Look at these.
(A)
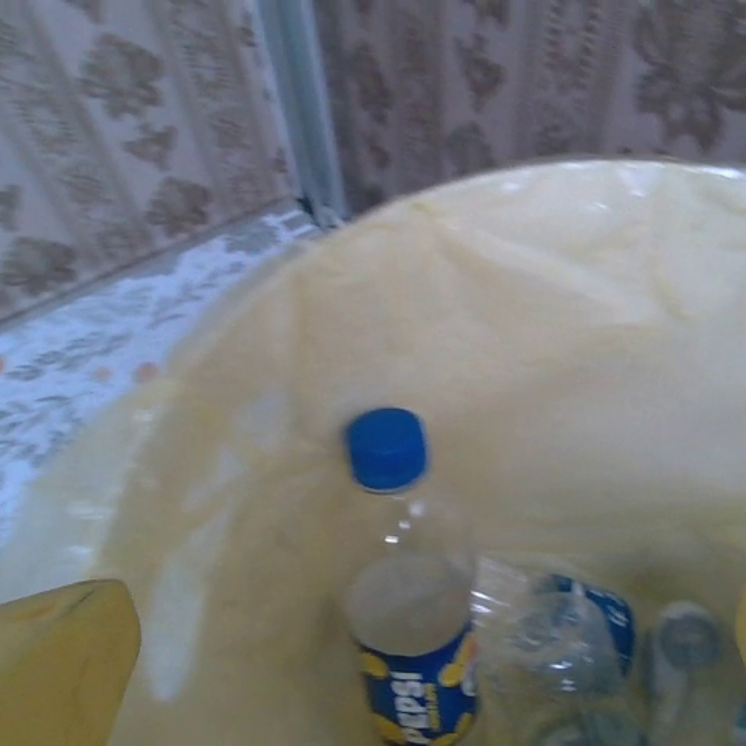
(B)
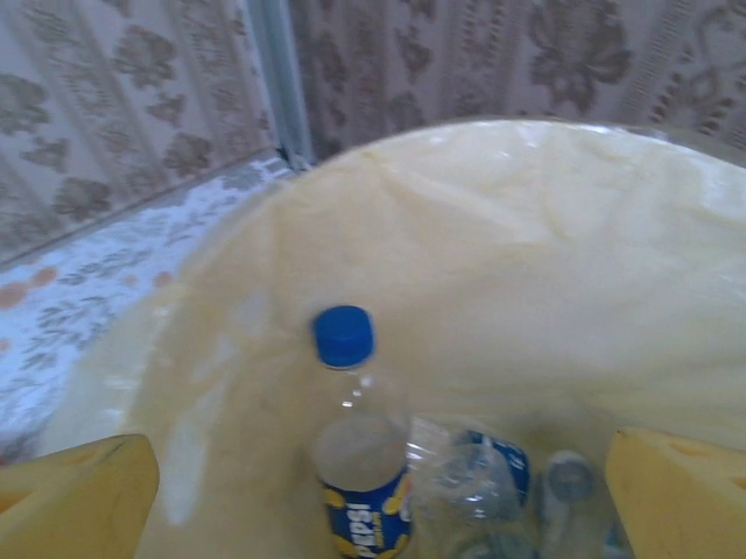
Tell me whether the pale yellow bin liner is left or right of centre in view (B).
Right.
